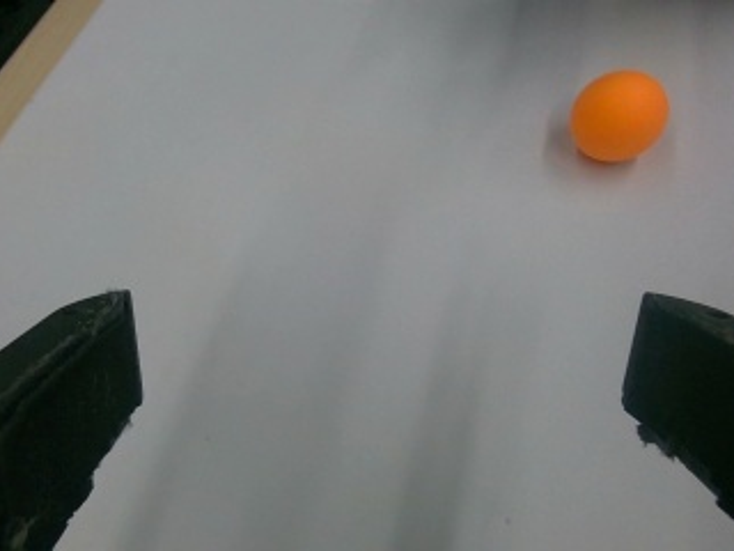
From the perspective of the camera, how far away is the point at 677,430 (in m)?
0.081

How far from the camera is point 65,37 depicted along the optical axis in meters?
0.422

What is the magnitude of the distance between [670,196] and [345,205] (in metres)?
0.152

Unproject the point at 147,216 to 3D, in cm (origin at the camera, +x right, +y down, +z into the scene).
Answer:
(-12.8, -3.4, 28.2)

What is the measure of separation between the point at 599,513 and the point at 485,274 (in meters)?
0.102

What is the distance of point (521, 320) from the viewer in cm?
21.6

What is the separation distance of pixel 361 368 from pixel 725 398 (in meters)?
0.155

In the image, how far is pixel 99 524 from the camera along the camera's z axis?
0.202 meters

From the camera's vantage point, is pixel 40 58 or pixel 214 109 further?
pixel 40 58

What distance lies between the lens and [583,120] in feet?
0.757

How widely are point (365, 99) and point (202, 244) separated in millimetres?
129

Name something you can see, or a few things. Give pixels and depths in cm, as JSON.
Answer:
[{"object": "ball", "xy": [620, 113], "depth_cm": 22.1}]

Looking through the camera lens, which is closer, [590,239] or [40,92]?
[590,239]

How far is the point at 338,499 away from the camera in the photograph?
0.193 metres

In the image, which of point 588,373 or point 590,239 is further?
point 590,239

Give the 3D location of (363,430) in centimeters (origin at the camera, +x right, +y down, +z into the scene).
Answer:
(-0.2, 6.4, 20.4)

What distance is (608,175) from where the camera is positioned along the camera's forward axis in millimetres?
243

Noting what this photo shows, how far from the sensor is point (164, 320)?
246 mm
